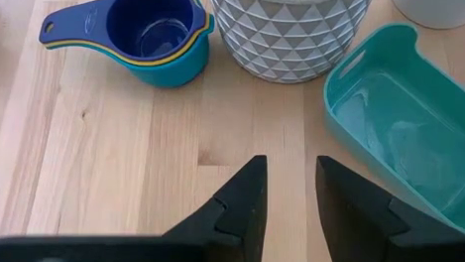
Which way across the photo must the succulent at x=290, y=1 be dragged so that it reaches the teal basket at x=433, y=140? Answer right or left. right
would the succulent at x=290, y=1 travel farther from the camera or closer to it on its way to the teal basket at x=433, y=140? farther
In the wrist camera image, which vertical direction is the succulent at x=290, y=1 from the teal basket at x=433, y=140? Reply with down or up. up
